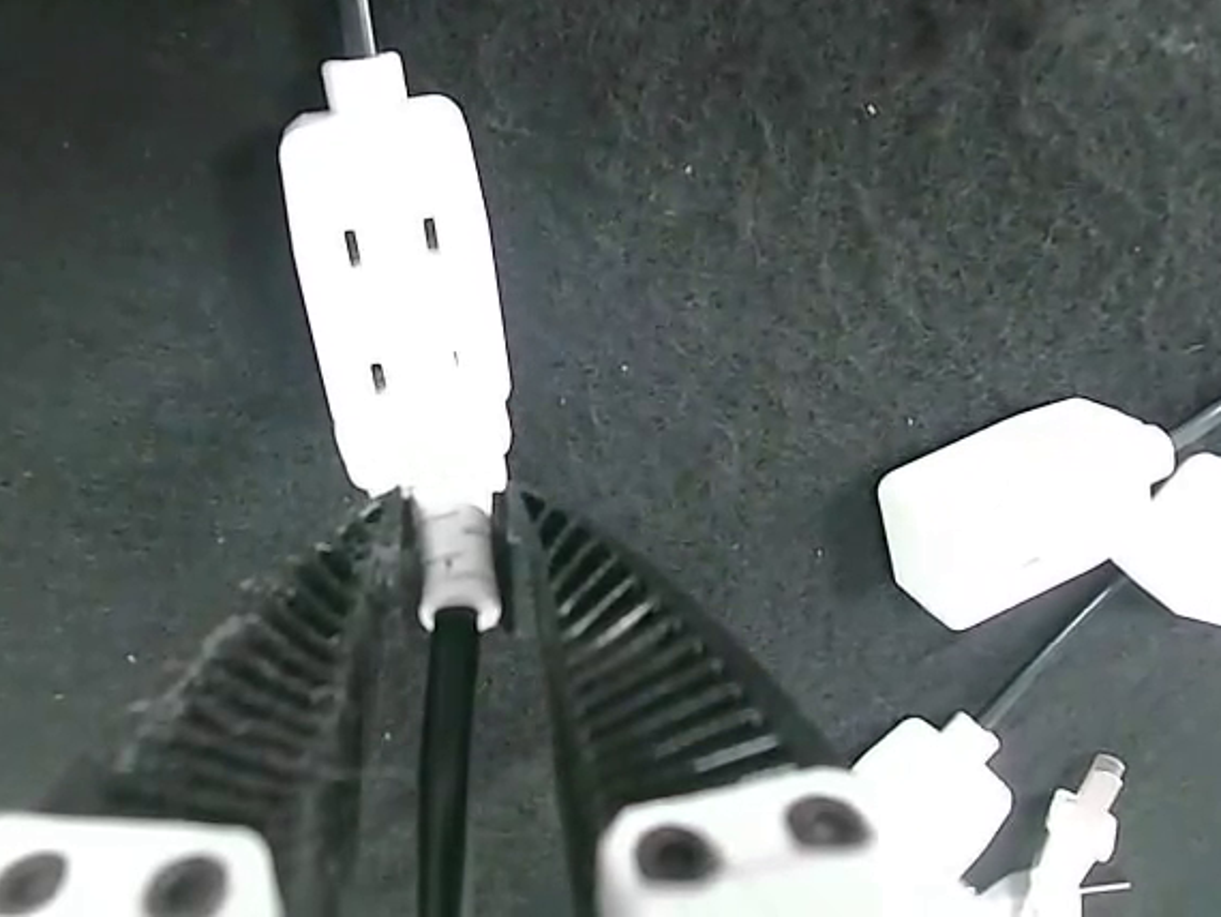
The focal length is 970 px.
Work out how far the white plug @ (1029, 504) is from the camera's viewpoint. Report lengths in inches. The camera is 7.2 inches from the white plug @ (1029, 504).
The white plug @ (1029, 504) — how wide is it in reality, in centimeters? Maybe 3.3 centimeters.
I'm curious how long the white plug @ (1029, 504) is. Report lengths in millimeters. 58 millimeters end to end.
